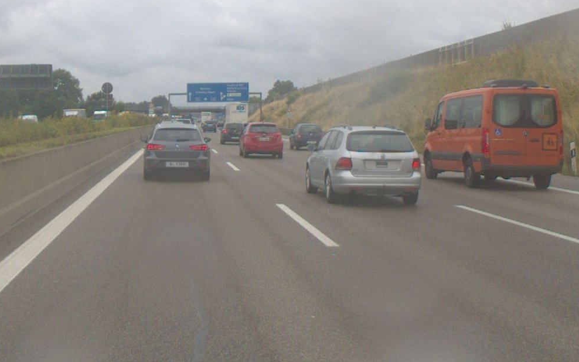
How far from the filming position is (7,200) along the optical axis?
12.9 m

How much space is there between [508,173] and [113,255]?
1389cm

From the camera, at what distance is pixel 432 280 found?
964 centimetres

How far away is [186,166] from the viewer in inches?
878

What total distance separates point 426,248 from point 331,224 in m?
2.77

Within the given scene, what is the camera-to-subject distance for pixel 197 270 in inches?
383

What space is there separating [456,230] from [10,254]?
6.60 m

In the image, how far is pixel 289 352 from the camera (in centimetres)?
640

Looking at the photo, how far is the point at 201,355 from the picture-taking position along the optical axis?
248 inches

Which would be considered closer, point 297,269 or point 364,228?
point 297,269

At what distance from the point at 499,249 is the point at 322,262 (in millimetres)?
2605

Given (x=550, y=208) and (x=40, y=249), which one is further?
(x=550, y=208)

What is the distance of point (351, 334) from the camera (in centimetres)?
700

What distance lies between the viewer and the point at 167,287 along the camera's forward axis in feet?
28.3

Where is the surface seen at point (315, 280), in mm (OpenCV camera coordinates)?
(241, 918, 9281)

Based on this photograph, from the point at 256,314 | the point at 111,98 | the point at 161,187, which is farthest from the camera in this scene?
the point at 111,98

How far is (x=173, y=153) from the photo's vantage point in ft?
73.9

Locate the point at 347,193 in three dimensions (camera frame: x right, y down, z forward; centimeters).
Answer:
(102, 20, 1709)

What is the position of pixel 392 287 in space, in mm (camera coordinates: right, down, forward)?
(964, 952, 9185)

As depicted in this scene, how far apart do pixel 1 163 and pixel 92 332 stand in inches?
259

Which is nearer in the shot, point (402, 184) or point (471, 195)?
point (402, 184)

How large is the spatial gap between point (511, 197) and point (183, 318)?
14212 mm

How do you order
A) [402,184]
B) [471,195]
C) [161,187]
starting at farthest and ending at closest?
[161,187] > [471,195] > [402,184]
